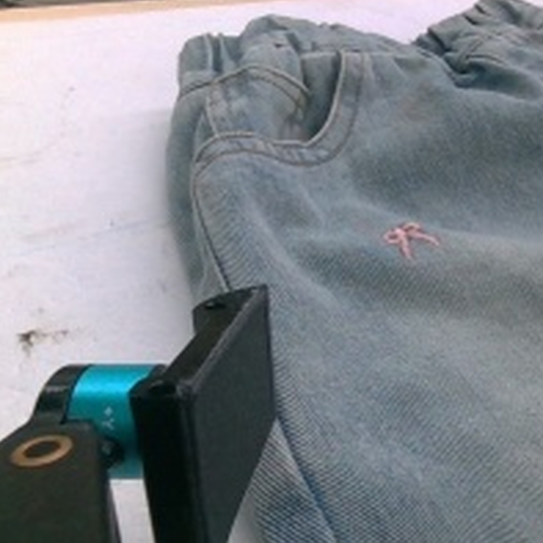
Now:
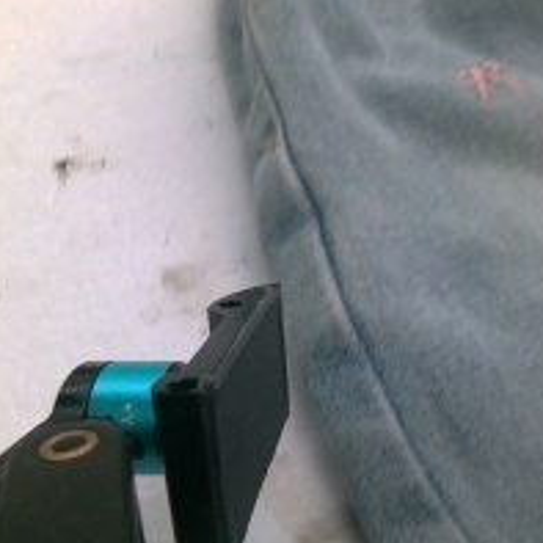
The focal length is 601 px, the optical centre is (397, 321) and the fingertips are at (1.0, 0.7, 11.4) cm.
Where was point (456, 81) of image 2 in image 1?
[382, 241]
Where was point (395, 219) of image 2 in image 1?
[336, 371]
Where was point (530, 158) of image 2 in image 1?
[452, 304]
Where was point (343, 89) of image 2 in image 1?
[283, 257]
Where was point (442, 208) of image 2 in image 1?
[377, 356]
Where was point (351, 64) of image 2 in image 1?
[289, 233]
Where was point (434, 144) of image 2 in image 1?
[366, 299]
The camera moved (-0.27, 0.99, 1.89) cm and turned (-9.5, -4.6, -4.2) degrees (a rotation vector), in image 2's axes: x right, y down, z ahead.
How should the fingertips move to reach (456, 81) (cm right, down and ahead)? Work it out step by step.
In image 1: (382, 241)
Lens distortion: small
Corrected for the turn = (382, 241) rotated by (9.5, 4.6, 4.2) degrees = (441, 137)
Disparity in y = 137 − 81 = 56 px
Pixels from centre = 137 − 321 = -184 px
Depth = (focal length × move down − pixels from centre × move ahead) ÷ disparity = (601 × 0.99 − (-184) × 1.89) ÷ 56 = (594.99 − (-347.76)) ÷ 56 = 942.75 ÷ 56 = 16.8 cm
Right of the camera = (x − centre x) × depth ÷ focal length = (456 − 397) × 16.8 ÷ 601 = 1.6 cm
Down from the camera = (y − centre y) × depth ÷ focal length = (81 − 321) × 16.8 ÷ 601 = -6.7 cm
Offset = (right, down, depth) − fingertips = (1.6, -6.7, 16.8) − (1.0, 0.7, 11.4) = (0.6, -7.4, 5.4) cm
Would closing now pinch that exact spot? no
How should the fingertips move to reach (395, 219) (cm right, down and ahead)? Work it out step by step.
In image 1: (336, 371)
Lens distortion: small
Corrected for the turn = (336, 371) rotated by (9.5, 4.6, 4.2) degrees = (385, 268)
Disparity in y = 268 − 219 = 49 px
Pixels from centre = 268 − 321 = -53 px
Depth = (focal length × move down − pixels from centre × move ahead) ÷ disparity = (601 × 0.99 − (-53) × 1.89) ÷ 49 = (594.99 − (-100.17)) ÷ 49 = 695.16 ÷ 49 = 14.2 cm
Right of the camera = (x − centre x) × depth ÷ focal length = (395 − 397) × 14.2 ÷ 601 = 0.0 cm
Down from the camera = (y − centre y) × depth ÷ focal length = (219 − 321) × 14.2 ÷ 601 = -2.4 cm
Offset = (right, down, depth) − fingertips = (0.0, -2.4, 14.2) − (1.0, 0.7, 11.4) = (-1.0, -3.1, 2.8) cm
Would closing now pinch that exact spot? no
